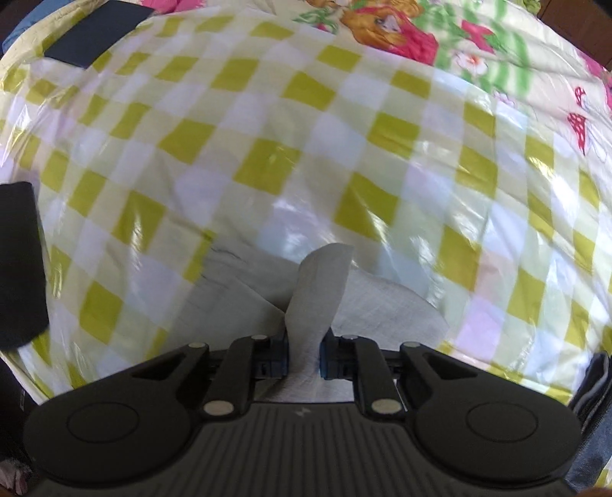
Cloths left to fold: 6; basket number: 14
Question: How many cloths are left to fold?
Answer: 6 cloths

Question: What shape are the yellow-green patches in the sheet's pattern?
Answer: Squares, roughly diamond-like

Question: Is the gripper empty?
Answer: No, it is pinching a grey cloth.

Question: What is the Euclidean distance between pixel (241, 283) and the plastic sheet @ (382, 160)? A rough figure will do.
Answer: roughly 20 cm

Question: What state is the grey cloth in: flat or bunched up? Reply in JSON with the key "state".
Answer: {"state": "bunched up"}

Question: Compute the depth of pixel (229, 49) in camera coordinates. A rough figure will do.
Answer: Depth: 32 cm.

